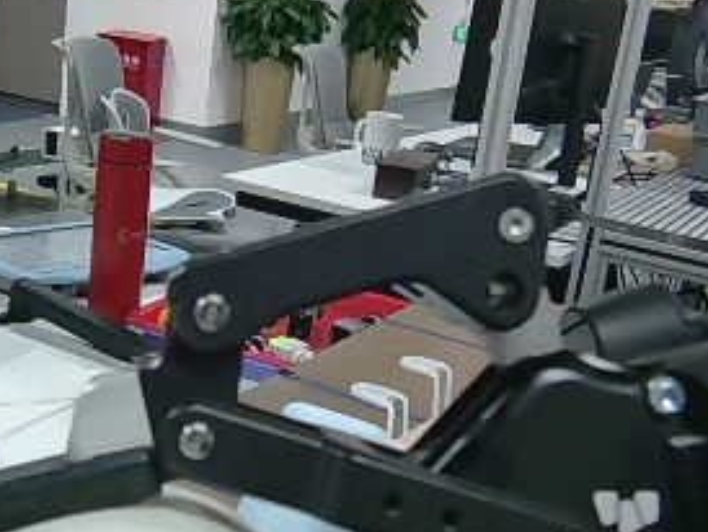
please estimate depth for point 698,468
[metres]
Point 698,468 sits about 0.184m away.
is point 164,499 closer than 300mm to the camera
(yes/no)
Yes.
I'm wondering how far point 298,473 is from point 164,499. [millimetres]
Looks like 22mm.
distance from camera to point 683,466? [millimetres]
Approximately 184mm.
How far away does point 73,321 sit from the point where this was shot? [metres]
Estimated at 1.321m.
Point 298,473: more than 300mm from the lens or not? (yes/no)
No.
